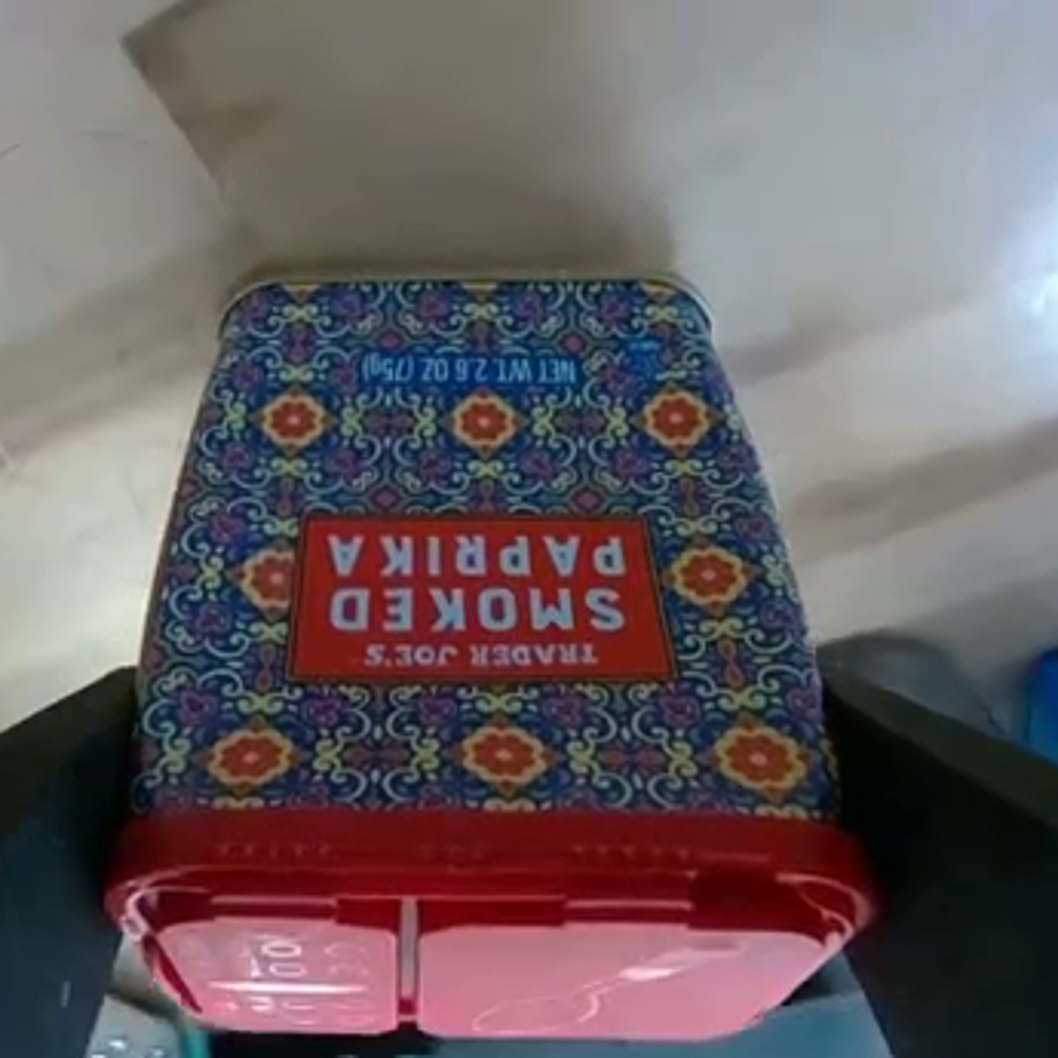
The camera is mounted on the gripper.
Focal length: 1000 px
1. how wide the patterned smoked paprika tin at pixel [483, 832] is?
2.5 in.
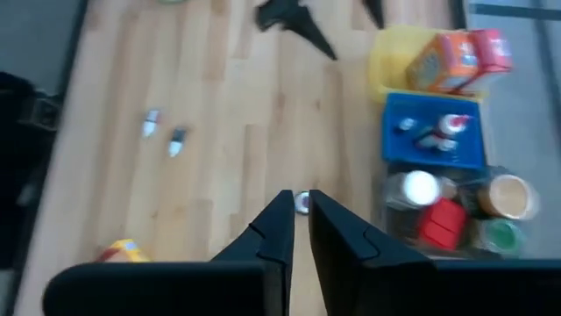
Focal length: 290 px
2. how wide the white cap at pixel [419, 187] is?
2.0 in.
